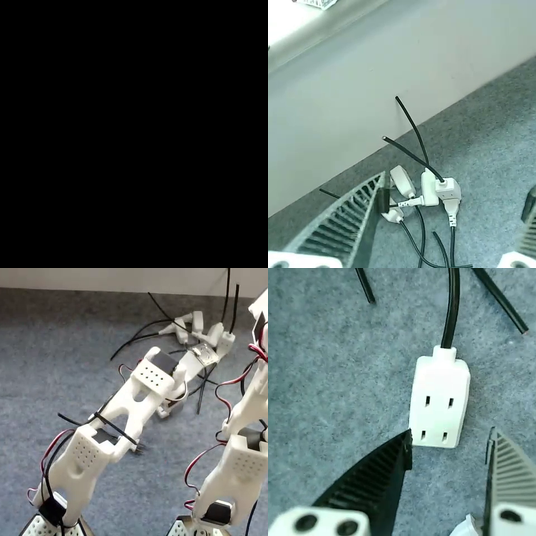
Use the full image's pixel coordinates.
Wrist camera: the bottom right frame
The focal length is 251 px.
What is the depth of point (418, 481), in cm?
17.4
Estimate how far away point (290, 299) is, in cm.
14.6
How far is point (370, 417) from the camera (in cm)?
16.3
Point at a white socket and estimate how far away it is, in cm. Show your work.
Pixel: (440, 399)
Opposite edges: (433, 446), (445, 349)
Size in pixels = sqrt((445 - 433)**2 + (446 - 349)**2) = 98 px
Physical size ~ 5.4 cm
Depth = focal length * physical size / size in pixels = 251 * 5.4 / 98 = 13.8 cm
